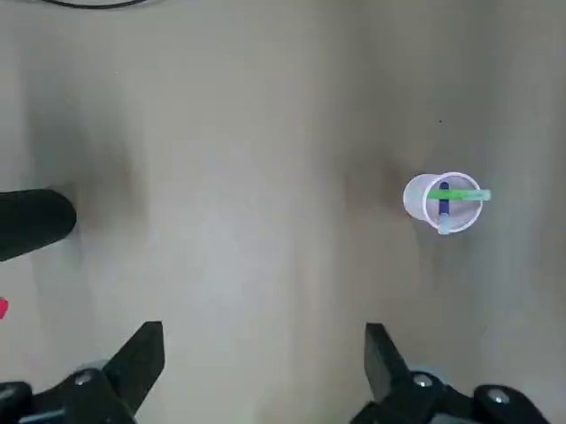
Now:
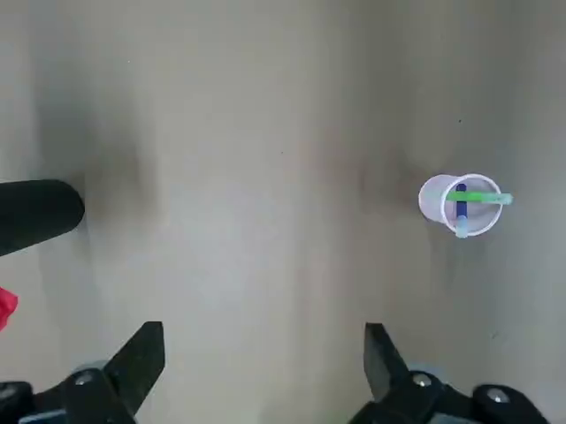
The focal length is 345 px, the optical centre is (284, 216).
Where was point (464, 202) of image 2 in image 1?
[447, 200]
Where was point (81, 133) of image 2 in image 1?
[72, 142]
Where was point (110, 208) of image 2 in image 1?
[102, 214]
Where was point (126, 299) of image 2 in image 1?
[119, 304]
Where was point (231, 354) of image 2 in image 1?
[224, 356]
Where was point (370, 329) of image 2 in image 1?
on the gripper
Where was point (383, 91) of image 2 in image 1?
[365, 94]
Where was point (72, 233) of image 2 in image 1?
[65, 240]
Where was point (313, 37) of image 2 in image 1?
[296, 44]
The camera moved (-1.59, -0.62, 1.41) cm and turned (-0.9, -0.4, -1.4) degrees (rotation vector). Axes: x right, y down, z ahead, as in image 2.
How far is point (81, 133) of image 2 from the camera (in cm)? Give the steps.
Match in image 1: (72, 142)
Lens distortion: small
Corrected for the turn = (72, 142) rotated by (0.9, 0.4, 1.4) degrees = (76, 132)
Disparity in x = 76 - 81 = -5 px, too small to triangulate
Estimated depth ≈ 56.8 cm
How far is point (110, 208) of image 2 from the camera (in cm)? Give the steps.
Match in image 1: (102, 214)
Lens distortion: small
Corrected for the turn = (102, 214) rotated by (0.9, 0.4, 1.4) degrees = (105, 204)
Disparity in x = 105 - 110 = -5 px, too small to triangulate
Estimated depth ≈ 58.9 cm
